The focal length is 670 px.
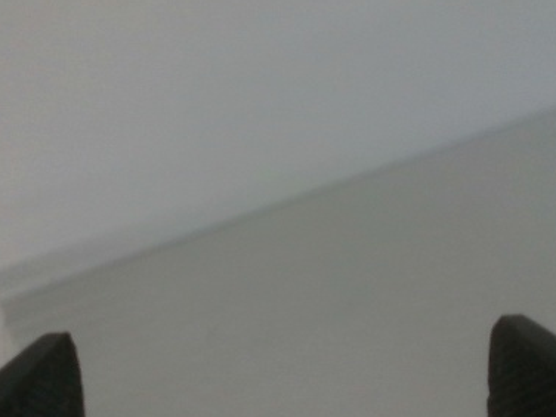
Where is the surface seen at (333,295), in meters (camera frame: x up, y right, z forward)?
(-0.074, 0.047, 0.572)

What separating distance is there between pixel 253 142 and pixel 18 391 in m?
0.501

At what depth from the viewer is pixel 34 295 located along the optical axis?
2.034 ft

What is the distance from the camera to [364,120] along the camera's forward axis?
24.14 inches

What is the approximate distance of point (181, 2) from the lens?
495 mm

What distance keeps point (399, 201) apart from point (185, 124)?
8.70 inches

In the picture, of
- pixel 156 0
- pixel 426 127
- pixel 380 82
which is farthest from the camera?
pixel 426 127

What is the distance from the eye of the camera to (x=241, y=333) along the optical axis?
559mm

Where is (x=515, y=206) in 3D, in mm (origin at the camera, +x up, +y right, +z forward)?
(2, 214, 610)

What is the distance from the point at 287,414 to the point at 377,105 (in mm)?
282

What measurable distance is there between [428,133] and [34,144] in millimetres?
360

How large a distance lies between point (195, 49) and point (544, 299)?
33.5cm

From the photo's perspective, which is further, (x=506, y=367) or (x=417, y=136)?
(x=417, y=136)

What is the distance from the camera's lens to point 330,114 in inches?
23.45

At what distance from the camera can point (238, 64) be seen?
1.758 ft

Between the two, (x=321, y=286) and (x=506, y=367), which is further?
(x=321, y=286)

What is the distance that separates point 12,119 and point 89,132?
57 millimetres

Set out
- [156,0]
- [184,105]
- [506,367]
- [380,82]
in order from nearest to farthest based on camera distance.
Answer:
[506,367]
[156,0]
[184,105]
[380,82]

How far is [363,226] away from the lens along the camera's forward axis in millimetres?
625

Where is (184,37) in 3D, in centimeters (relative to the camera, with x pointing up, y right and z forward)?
(13.1, -7.2, 51.0)

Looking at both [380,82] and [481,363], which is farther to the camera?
[380,82]

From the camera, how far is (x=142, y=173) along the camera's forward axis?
0.572 metres

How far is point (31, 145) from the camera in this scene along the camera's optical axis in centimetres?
52.4
